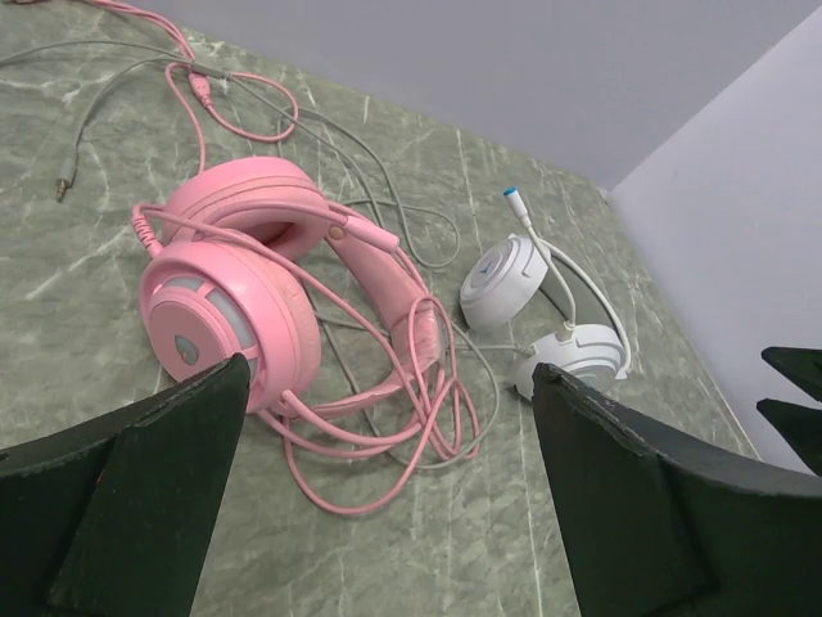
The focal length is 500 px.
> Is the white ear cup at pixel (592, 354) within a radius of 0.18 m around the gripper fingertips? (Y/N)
N
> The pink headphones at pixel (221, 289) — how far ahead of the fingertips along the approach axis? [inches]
3.1 in
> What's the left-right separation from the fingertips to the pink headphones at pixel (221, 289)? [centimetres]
8.6 cm to the left
